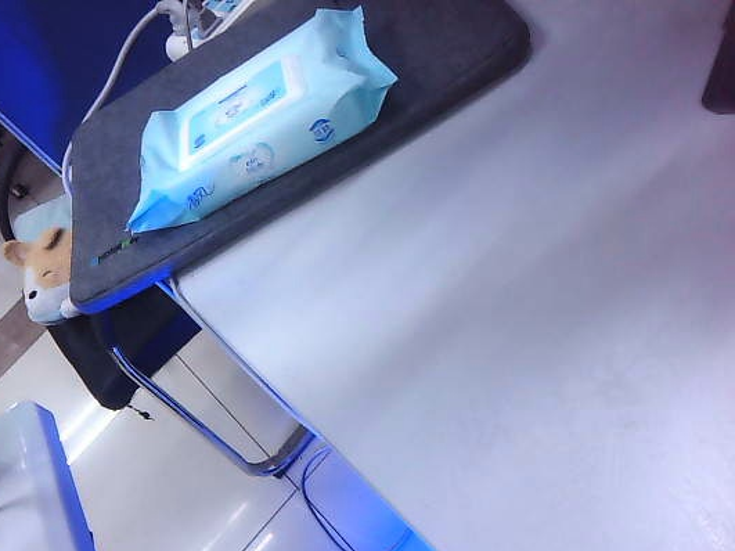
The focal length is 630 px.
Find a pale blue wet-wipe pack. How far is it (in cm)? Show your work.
Position in the image: (312, 90)
Opposite edges: (140, 194), (370, 51)
Apparent size = sqrt((370 - 140)**2 + (194 - 51)**2) = 271 px
True size ~ 20.7 cm
Distance from the camera = focal length * true size / apparent size = 630 * 20.7 / 271 = 48.1 cm
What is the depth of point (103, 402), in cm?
105.4
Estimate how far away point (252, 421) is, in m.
1.449
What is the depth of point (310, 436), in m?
1.331
